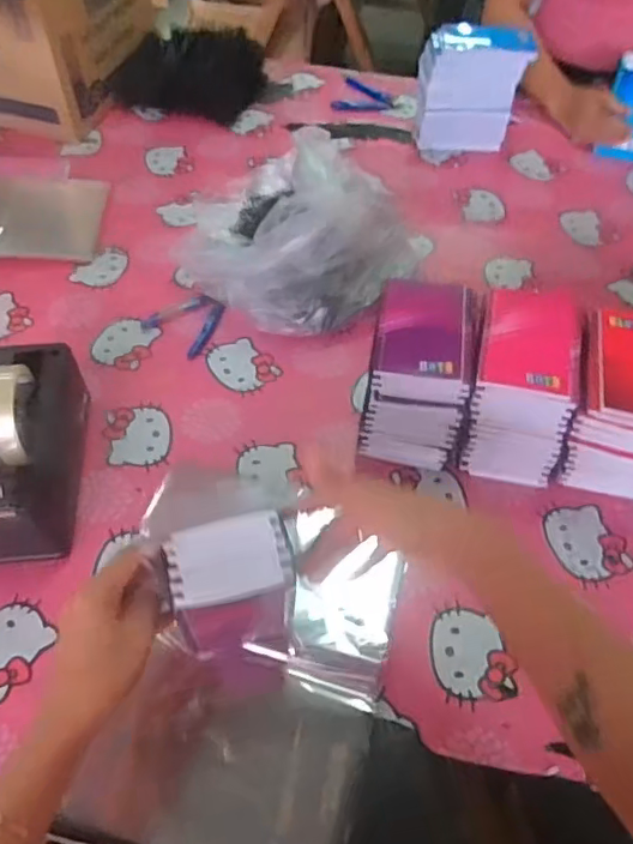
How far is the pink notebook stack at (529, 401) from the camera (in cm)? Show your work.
Endpoints: (542, 292), (510, 483)
Actual size ≈ 20.1 cm
Size in pixels = sqrt((542 - 510)^2 + (483 - 292)^2) = 194 px
Focal length ≈ 670 px
Distance from the camera = focal length * actual size / size in pixels = 670 * 20.1 / 194 = 69.4 cm
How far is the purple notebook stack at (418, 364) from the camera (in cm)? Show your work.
Endpoints: (435, 283), (406, 466)
Actual size ≈ 19.1 cm
Size in pixels = sqrt((435 - 406)^2 + (466 - 283)^2) = 185 px
Distance from the camera = focal length * actual size / size in pixels = 670 * 19.1 / 185 = 69.2 cm
